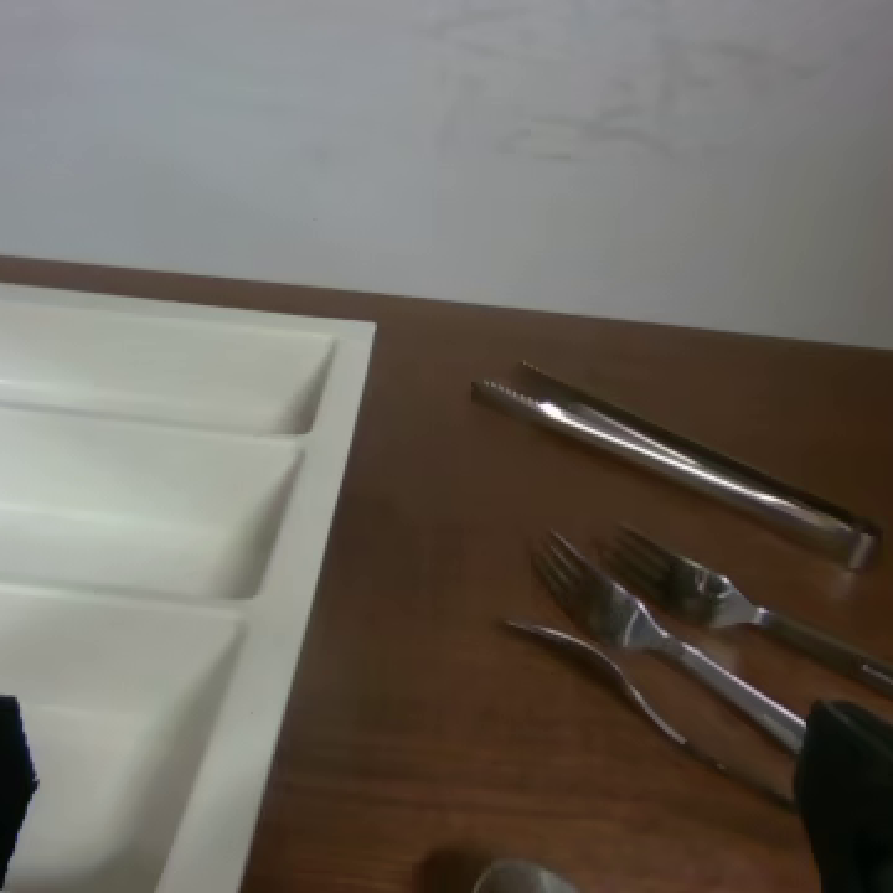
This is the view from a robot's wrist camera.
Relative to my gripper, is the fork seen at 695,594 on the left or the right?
right
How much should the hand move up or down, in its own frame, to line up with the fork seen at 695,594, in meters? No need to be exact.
down: 0.13 meters
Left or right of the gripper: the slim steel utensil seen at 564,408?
right
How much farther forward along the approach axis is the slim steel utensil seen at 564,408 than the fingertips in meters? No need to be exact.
around 0.37 meters
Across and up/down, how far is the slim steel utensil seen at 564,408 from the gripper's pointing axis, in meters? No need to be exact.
right: 0.09 meters, then down: 0.11 meters
